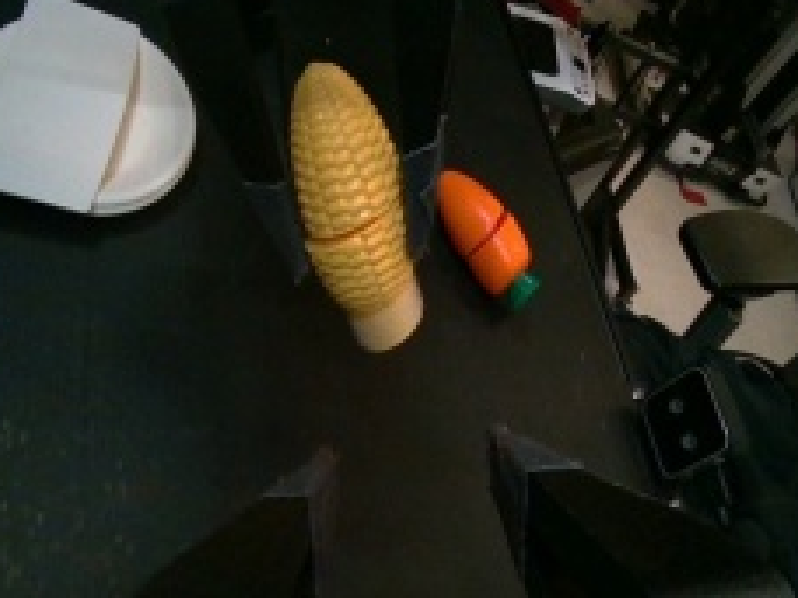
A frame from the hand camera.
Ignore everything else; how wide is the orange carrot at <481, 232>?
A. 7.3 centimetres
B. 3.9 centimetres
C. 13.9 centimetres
B
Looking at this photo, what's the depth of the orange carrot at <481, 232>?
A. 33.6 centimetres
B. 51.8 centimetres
A
